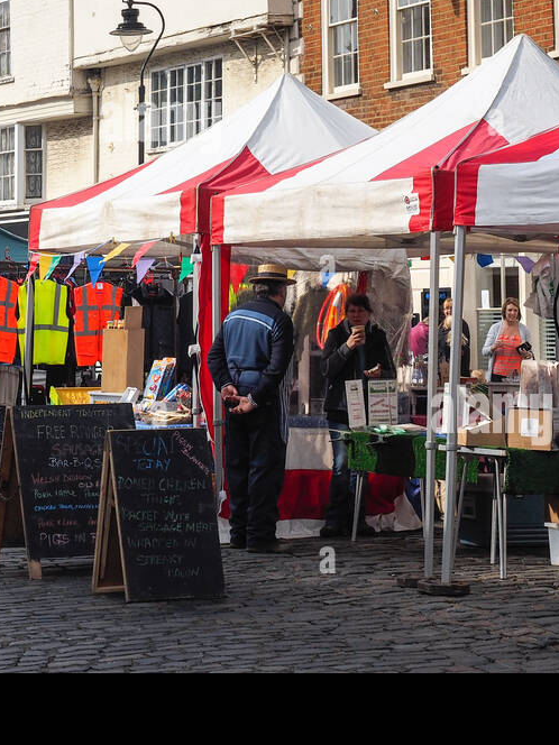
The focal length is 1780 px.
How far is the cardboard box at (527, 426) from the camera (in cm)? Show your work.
Edge pixels: (506, 428), (553, 428)
Physical size ≈ 29.3 cm
Apparent size = 553 - 506 = 47 px
Distance = focal length × physical size / apparent size = 1780 × 29.3 / 47 = 1109.7 cm
